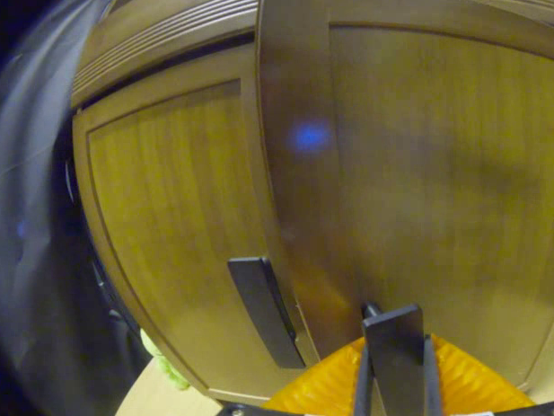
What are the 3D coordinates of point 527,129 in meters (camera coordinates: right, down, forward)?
(0.119, -0.049, 0.100)

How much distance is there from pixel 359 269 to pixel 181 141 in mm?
120

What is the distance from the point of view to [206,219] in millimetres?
161

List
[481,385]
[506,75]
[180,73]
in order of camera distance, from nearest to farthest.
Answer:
[481,385] < [506,75] < [180,73]

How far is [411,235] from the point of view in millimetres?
126

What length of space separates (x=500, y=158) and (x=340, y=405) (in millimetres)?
144

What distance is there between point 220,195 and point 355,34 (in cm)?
10.8

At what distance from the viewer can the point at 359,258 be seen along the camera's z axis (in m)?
0.132

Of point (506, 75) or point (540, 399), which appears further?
point (540, 399)

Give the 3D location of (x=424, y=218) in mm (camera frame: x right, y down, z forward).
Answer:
(68, 6, 123)

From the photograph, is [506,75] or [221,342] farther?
[221,342]

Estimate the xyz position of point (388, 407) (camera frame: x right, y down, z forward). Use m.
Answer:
(0.047, 0.124, 0.116)

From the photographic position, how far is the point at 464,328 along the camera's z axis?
0.140 metres

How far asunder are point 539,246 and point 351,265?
118 millimetres

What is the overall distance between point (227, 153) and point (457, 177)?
0.113m

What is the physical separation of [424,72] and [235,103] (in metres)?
0.089

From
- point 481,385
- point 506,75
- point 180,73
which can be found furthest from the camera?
point 180,73

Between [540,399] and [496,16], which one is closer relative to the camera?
[496,16]

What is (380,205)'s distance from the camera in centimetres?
12.4

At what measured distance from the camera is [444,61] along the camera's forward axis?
0.099m

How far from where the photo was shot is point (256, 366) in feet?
0.651

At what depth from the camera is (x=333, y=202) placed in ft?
0.399

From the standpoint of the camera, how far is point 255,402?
223 millimetres
